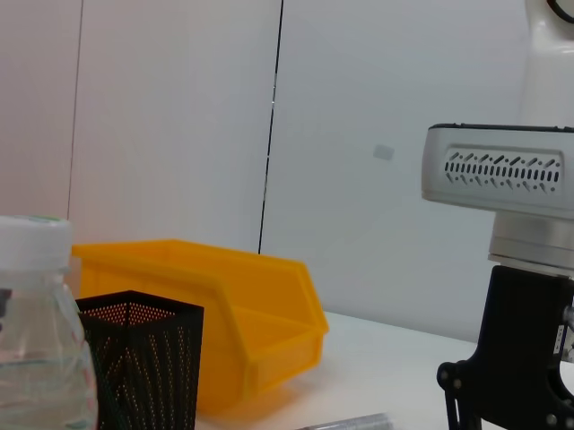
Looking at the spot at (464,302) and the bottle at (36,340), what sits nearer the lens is the bottle at (36,340).
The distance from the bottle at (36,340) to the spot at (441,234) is 0.68 metres.
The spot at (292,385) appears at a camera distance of 0.54 metres.
